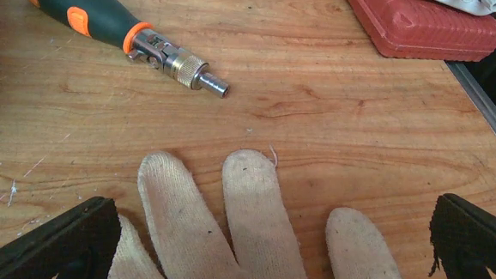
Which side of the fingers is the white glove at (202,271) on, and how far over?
Left: 3.1 cm.

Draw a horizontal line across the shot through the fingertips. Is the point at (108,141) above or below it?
Above.

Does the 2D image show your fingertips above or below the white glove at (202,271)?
Above.

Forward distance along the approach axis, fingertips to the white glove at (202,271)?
Approximately 2.3 cm.

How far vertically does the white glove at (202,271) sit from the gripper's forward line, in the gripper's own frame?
Down: 6.1 cm.

